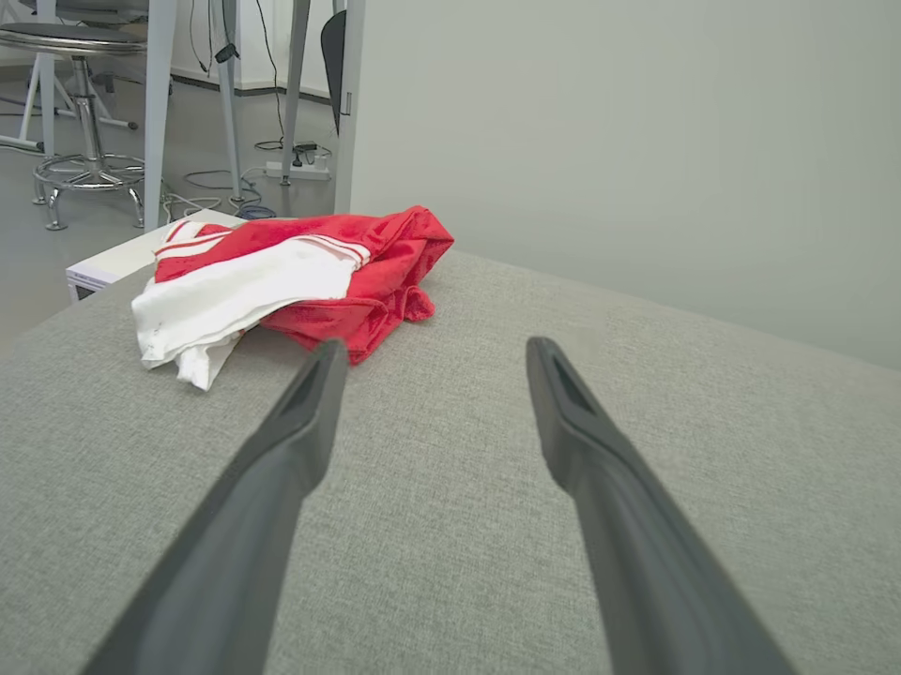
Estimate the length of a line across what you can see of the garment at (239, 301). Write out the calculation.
Real size ≈ 18.9 cm
Edge pixels: (132, 309), (421, 290)
Size in the image = sqrt((421 - 132)^2 + (309 - 290)^2) = 290 px
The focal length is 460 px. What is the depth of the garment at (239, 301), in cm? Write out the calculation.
Distance = focal length * real size / size in the image = 460 * 18.9 / 290 = 30.0 cm
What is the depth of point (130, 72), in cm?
219.5
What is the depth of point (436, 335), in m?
0.347
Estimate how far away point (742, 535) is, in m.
0.236
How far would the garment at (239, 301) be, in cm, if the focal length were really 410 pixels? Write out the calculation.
Distance = focal length * real size / size in the image = 410 * 18.9 / 290 = 26.7 cm
